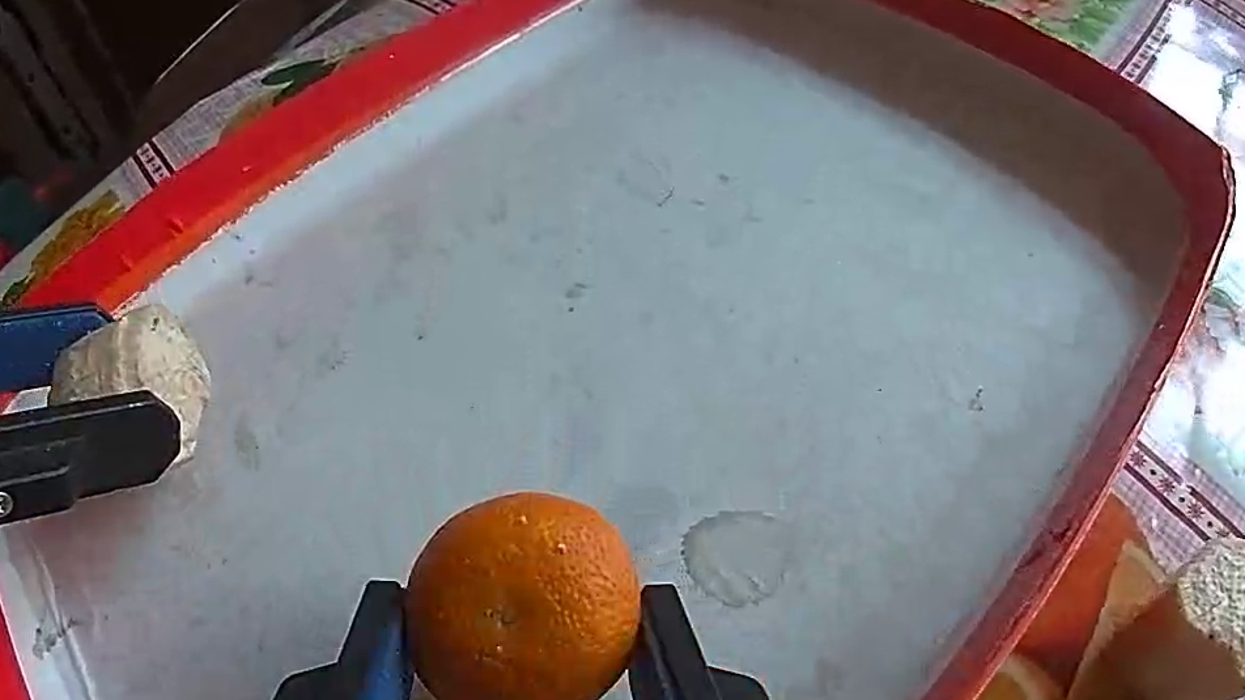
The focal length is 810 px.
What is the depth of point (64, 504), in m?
0.126
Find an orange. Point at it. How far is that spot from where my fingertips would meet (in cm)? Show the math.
Where the fingertips would meet: at (520, 620), depth ≈ 12.9 cm
Orange: at (522, 607), depth ≈ 10.4 cm
Ahead = object depth - fingertip depth = 10.4 - 12.9 = -2.5 cm
Right of the fingertips ≈ 0.0 cm
Down from the fingertips ≈ -0.9 cm
Total distance = √(ahead² + right² + down²) = √((-2.5)² + 0.0² + (-0.9)²) = 2.7 cm
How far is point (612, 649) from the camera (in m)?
0.105
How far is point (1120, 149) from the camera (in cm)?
16.9
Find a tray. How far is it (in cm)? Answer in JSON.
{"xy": [1198, 230], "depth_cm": 14.6}
